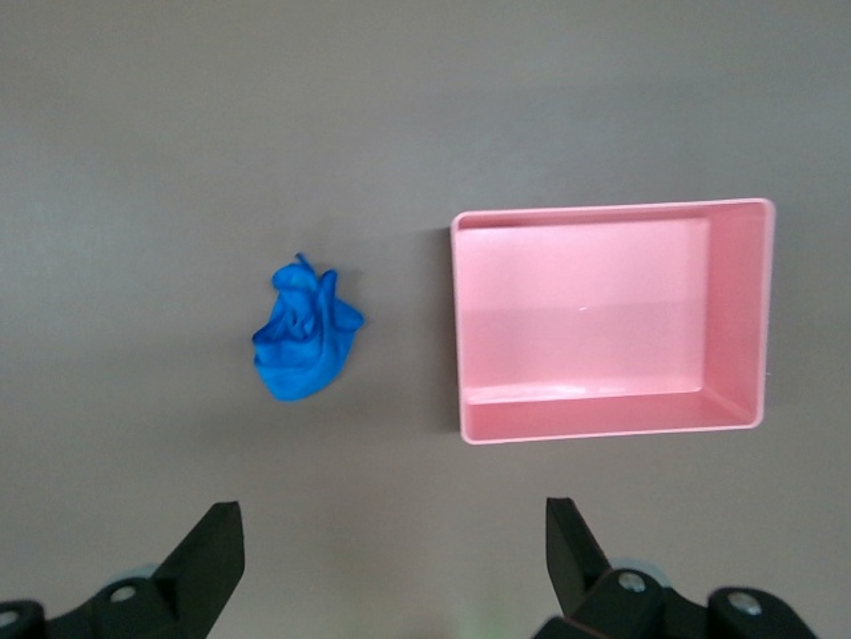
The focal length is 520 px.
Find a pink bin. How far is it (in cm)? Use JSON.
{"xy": [605, 321], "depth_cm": 62.4}
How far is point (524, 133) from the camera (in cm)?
58.6
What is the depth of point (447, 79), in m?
0.576
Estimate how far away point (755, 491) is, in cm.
66.2
